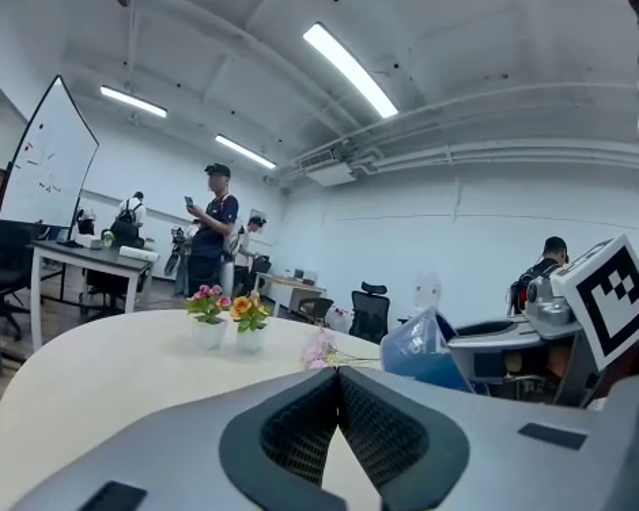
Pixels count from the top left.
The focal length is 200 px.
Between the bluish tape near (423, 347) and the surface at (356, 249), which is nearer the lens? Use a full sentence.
Of the two, the surface at (356, 249) and the bluish tape near (423, 347), the one nearest the camera is the bluish tape near (423, 347).
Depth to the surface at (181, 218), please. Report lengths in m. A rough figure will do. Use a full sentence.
The surface at (181, 218) is at a depth of 4.29 meters.
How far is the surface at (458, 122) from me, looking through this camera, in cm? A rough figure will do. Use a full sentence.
Measured from the camera, the surface at (458, 122) is 231 centimeters away.
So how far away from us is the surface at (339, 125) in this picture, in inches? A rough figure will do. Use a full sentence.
Seen from the camera, the surface at (339, 125) lies at a depth of 127 inches.
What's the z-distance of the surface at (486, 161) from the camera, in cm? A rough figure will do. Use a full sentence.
From where the picture was taken, the surface at (486, 161) is about 204 centimeters away.
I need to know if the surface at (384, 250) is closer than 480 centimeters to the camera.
yes
